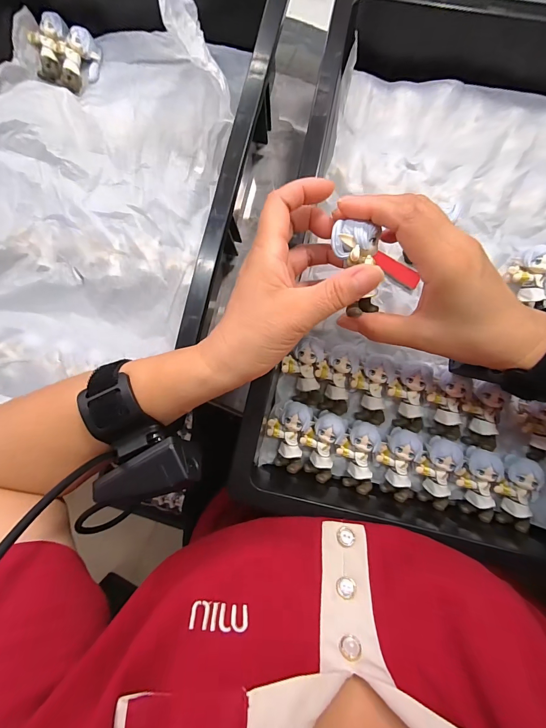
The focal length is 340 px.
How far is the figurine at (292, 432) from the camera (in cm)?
31.1
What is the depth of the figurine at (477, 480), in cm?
30.2
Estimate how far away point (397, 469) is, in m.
0.297
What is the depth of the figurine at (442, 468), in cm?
30.4
